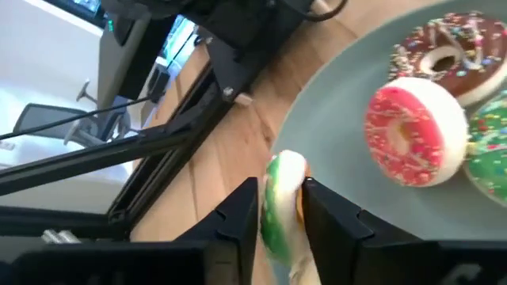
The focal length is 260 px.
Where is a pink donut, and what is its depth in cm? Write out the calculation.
Pixel: (416, 119)
Opposite edges: (415, 78), (415, 186)
Apparent size = 186 − 78 = 108 px
True size ≈ 4.6 cm
Depth = focal length × true size / apparent size = 260 × 4.6 / 108 = 11.1 cm
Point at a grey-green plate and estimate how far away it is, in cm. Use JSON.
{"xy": [444, 210], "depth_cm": 11.5}
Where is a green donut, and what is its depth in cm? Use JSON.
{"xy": [485, 165], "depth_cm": 9.6}
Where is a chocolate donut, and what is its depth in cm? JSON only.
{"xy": [451, 52], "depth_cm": 11.6}
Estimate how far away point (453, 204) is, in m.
0.114
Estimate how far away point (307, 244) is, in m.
0.096
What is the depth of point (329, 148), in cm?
16.9
